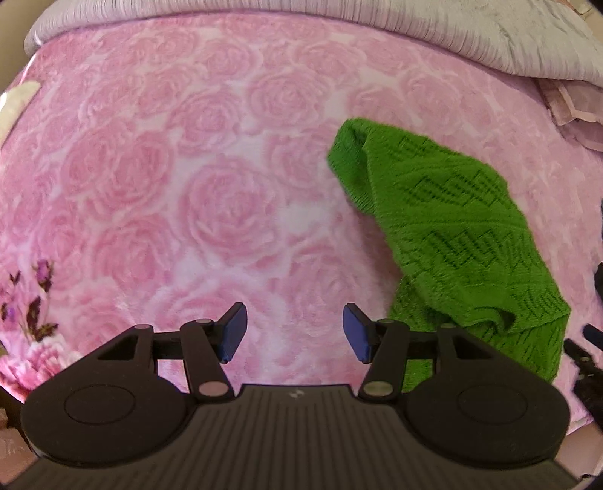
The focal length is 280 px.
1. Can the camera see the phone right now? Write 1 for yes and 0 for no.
0
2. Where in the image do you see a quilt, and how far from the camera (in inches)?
[452, 34], 16.9 inches
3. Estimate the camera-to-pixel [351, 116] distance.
about 15.5 inches
